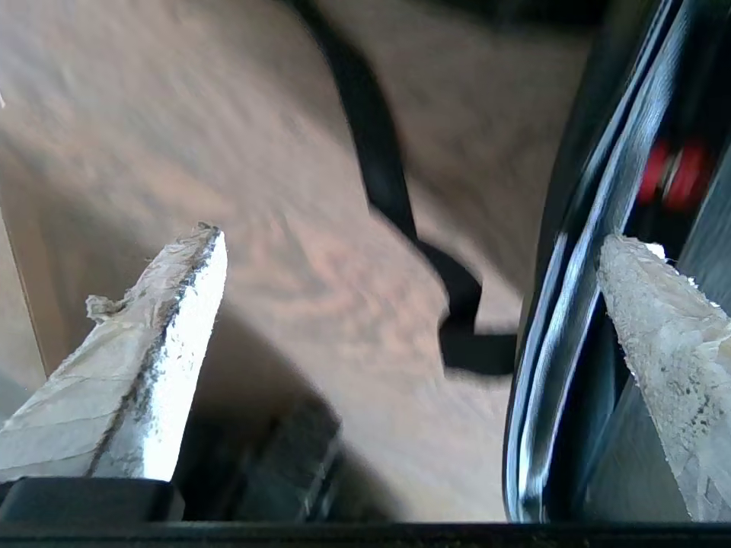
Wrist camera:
Operator: Depth of the spot at pixel 375,244 from the viewer (centimetres)? Roughly is fine.
Robot: Around 35 centimeters.
Operator: Estimate the camera's range to the spot at pixel 113,25. Give it in centimetres. Roughly is fine.
Robot: Around 32 centimeters.
Operator: the depth at the spot at pixel 17,347 (centimetres)? Roughly is fine.
Robot: Around 68 centimeters.
Operator: Estimate the distance between the camera and the spot at pixel 439,399. Give it in centimetres. Roughly is fine.
Robot: Around 43 centimeters.
